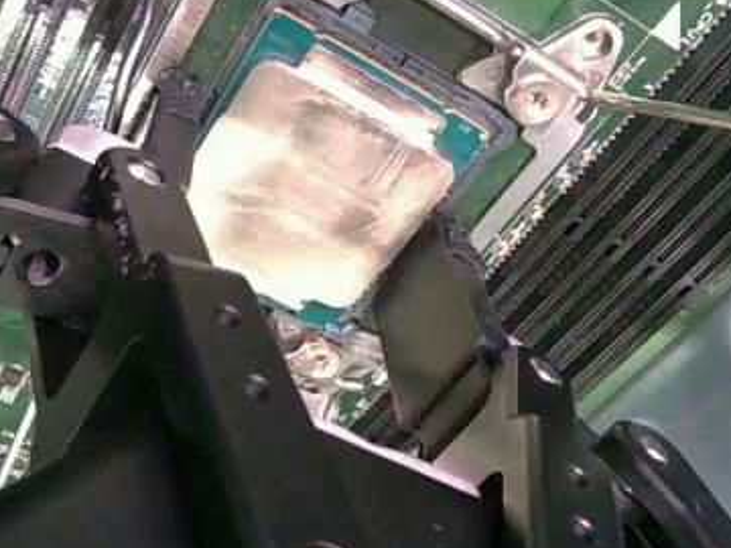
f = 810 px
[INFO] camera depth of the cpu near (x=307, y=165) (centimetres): 14
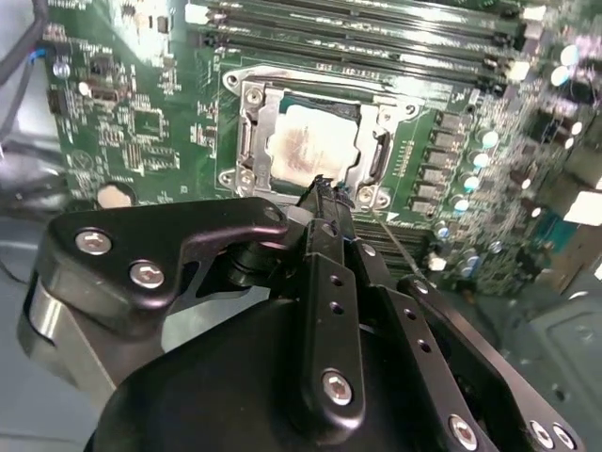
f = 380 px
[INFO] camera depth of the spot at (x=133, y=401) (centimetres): 5
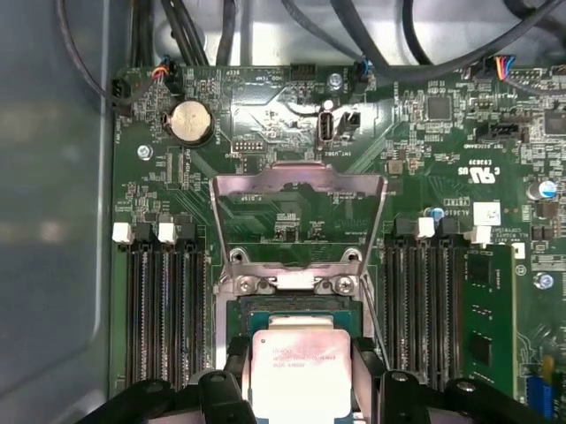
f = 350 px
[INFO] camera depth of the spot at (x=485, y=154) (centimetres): 17
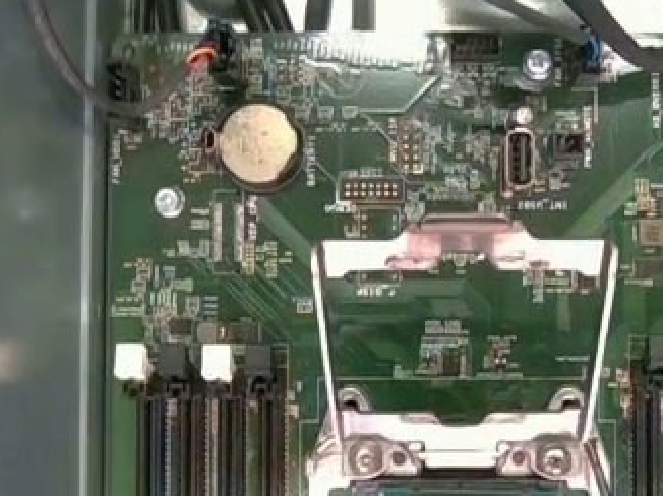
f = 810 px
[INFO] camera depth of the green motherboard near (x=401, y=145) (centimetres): 21
